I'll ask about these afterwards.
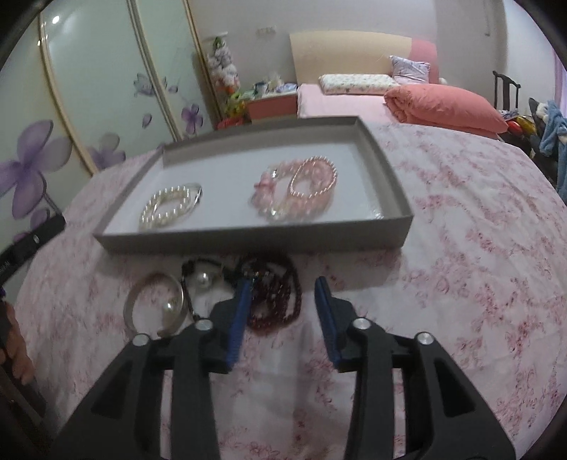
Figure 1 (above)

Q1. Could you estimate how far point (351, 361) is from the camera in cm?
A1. 6.2 centimeters

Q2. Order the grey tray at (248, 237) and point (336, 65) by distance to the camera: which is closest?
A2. the grey tray at (248, 237)

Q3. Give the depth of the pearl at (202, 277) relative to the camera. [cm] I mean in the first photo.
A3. 15.7 centimeters

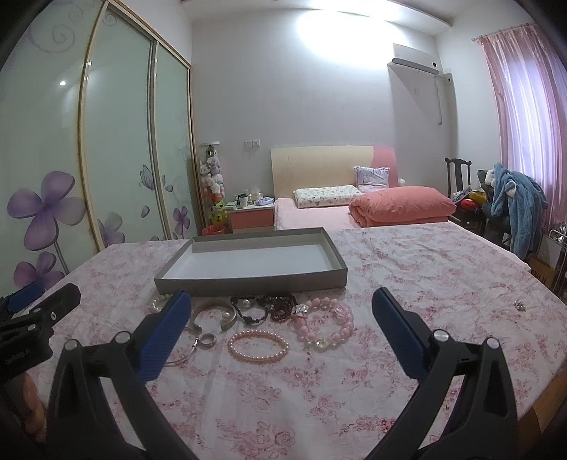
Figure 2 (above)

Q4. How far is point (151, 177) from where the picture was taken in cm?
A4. 144.6 centimeters

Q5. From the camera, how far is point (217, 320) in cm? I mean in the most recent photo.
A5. 27.7 centimeters

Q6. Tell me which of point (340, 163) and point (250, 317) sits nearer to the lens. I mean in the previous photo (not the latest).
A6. point (250, 317)

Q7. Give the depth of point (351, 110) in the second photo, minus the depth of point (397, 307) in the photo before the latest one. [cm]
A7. 203.0 centimeters

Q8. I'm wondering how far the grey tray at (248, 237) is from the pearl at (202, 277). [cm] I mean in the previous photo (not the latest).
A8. 4.9 centimeters

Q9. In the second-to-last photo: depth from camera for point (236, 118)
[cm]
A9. 185.0 centimeters

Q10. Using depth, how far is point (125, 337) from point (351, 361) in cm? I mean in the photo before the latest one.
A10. 18.2 centimeters

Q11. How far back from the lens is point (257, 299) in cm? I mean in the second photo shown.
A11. 31.3 centimeters

